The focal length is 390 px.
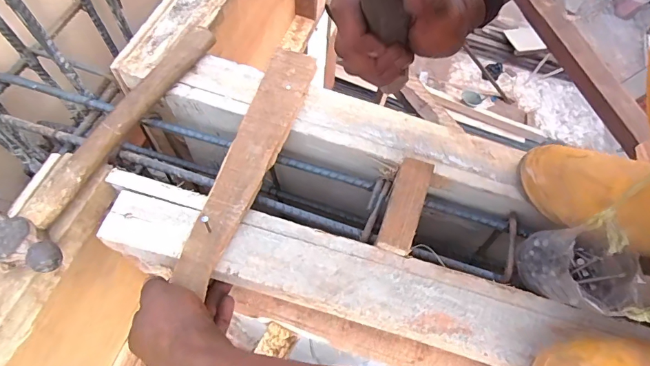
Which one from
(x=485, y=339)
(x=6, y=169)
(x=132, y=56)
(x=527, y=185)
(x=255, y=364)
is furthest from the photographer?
(x=6, y=169)

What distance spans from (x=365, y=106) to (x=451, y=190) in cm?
14.2

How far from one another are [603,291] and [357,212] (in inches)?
12.03

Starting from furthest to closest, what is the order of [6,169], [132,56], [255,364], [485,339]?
[6,169] > [132,56] > [485,339] > [255,364]

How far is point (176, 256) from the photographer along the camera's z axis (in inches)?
14.94

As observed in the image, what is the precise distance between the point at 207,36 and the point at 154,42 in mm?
67

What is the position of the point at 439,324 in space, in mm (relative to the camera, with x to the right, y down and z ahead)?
(106, 131, 363)

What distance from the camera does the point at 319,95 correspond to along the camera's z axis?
478 millimetres

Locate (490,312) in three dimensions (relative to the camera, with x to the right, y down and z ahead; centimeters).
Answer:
(15.7, 12.3, 37.1)

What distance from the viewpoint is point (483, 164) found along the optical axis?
0.45 meters

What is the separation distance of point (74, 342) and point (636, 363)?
0.65m

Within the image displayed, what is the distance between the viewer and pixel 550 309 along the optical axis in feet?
1.23

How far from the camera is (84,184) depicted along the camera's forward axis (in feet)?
1.30

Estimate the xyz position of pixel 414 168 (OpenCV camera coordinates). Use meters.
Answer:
(0.095, -0.016, 0.414)

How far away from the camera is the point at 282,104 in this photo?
447mm

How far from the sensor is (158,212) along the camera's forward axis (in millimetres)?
400

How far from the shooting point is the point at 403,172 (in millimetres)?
415

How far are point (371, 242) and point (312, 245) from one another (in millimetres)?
76

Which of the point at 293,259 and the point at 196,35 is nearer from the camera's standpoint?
the point at 293,259

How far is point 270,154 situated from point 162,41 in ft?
0.71

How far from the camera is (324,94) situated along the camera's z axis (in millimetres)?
483

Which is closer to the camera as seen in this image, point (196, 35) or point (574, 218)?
point (574, 218)

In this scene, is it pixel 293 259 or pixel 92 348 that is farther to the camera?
pixel 92 348
